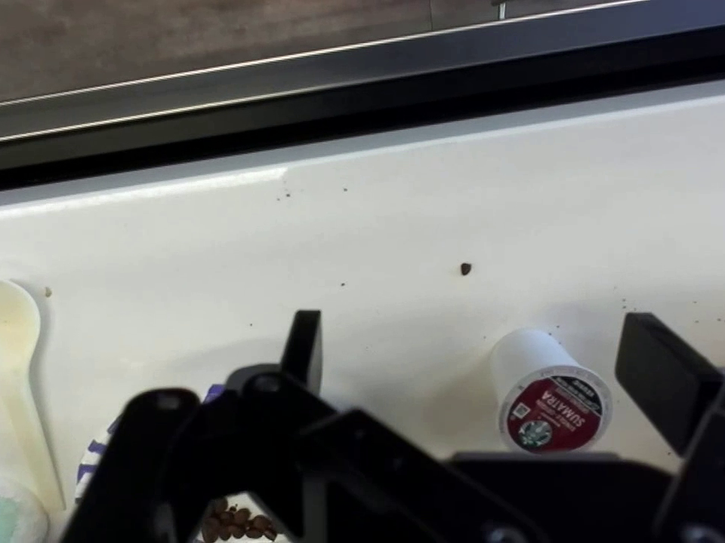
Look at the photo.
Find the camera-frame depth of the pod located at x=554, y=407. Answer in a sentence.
From the viewpoint of this photo, the pod located at x=554, y=407 is 232 mm away.
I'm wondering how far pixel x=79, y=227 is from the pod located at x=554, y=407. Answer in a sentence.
Measured in 3D, the distance from the pod located at x=554, y=407 to pixel x=79, y=227 is 221 mm.
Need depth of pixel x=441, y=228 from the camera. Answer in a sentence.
Along the camera's viewing axis, pixel x=441, y=228 is 250 mm out.
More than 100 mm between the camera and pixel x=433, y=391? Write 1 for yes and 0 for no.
1
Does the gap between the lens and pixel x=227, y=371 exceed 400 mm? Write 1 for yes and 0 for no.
0
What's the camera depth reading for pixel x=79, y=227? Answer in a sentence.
Measured from the camera, pixel x=79, y=227 is 248 mm away.
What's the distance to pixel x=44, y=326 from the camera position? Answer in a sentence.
Relative to the camera, pixel x=44, y=326 sits at a depth of 267 mm.
